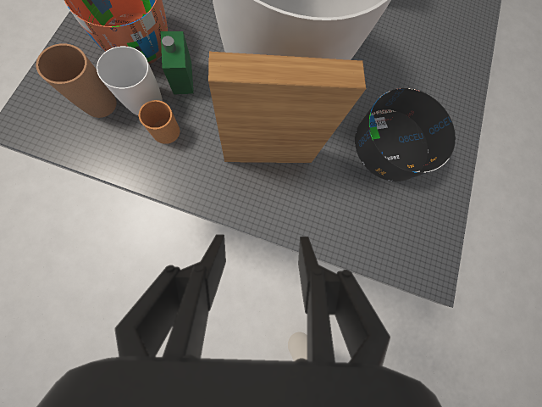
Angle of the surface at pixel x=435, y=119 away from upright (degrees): 4°
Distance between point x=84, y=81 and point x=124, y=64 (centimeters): 7cm
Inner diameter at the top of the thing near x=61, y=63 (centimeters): 6cm
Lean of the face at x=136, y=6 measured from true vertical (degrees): 14°
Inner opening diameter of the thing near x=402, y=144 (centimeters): 15cm
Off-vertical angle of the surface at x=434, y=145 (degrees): 4°
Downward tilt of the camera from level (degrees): 77°
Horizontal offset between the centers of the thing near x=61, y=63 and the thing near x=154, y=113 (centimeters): 12cm
